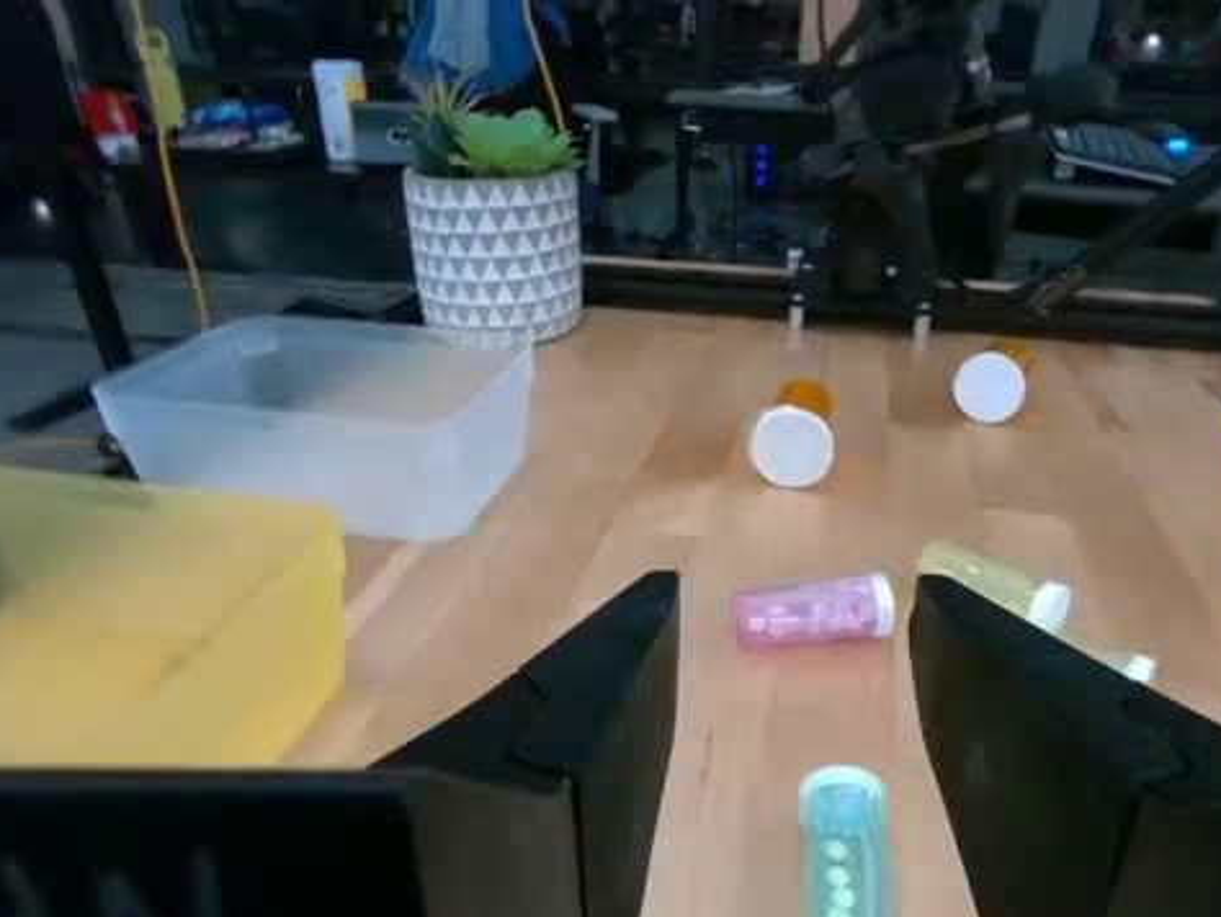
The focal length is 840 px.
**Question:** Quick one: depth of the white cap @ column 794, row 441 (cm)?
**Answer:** 45.0

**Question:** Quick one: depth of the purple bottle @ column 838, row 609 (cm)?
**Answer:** 34.0

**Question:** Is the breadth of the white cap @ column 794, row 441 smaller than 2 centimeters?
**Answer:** No.

